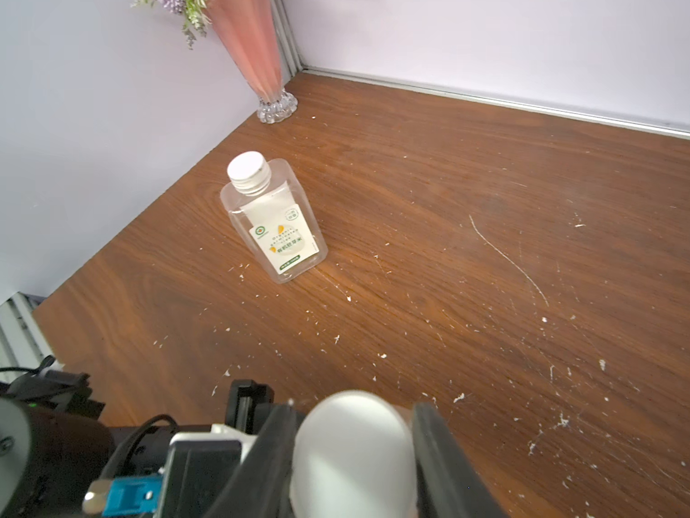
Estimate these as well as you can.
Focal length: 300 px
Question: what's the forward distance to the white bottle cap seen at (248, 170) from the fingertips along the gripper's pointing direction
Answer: Around 242 mm forward.

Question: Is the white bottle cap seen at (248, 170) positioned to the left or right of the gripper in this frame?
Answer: The white bottle cap seen at (248, 170)? left.

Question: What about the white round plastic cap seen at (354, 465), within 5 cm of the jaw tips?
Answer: yes

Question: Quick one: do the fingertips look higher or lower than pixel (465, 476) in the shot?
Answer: The fingertips are higher in the shot.

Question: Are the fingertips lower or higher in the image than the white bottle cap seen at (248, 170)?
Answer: In the image, the fingertips appear lower than the white bottle cap seen at (248, 170).

